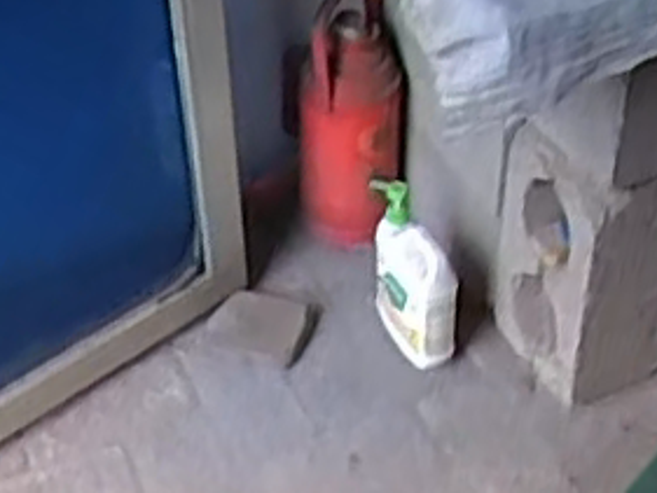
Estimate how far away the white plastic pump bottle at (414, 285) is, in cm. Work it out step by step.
Opposite edges: (407, 184), (414, 366)
Real size ≈ 24.8 cm
Size in pixels = √((414 − 407)² + (366 − 184)²) = 182 px
Focal length ≈ 1310 px
Distance = focal length × real size / size in pixels = 1310 × 24.8 / 182 = 178.5 cm
